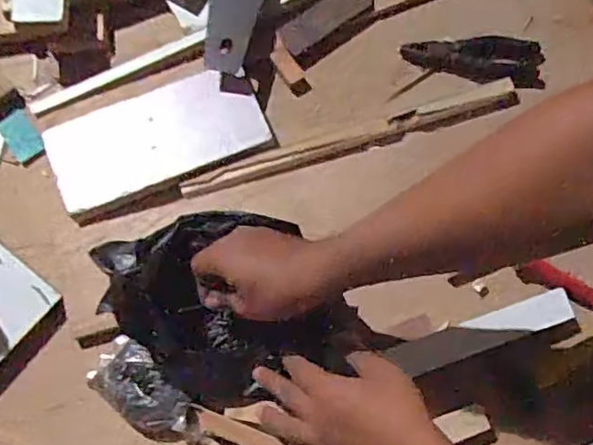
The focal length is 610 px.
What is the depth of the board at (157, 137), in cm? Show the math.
Opposite edges: (55, 178), (257, 99)
Physical span parallel to the image plane ~ 22.5 cm
Span in pixels = sqrt((257 - 55)**2 + (178 - 99)**2) = 217 px
Depth = focal length * physical span / span in pixels = 610 * 22.5 / 217 = 63.2 cm
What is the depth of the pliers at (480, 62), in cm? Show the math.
Opposite edges: (400, 47), (542, 66)
Physical span parallel to the image plane ~ 15.7 cm
Span in pixels = sqrt((542 - 400)**2 + (66 - 47)**2) = 143 px
Depth = focal length * physical span / span in pixels = 610 * 15.7 / 143 = 67.0 cm
